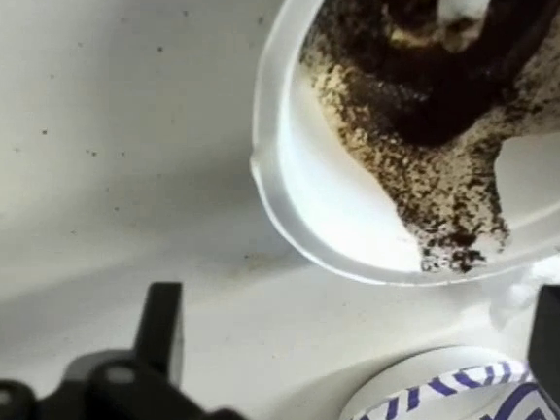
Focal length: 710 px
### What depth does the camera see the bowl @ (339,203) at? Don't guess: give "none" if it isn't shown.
8.6 inches

